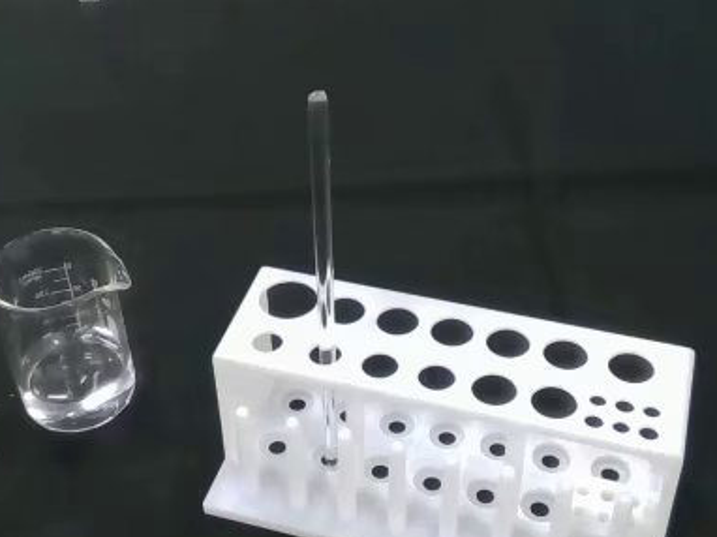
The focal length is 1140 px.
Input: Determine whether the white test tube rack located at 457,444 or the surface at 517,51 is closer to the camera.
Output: The white test tube rack located at 457,444
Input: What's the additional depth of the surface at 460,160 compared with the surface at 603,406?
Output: 29.2 centimetres
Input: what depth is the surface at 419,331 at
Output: 57.8 centimetres
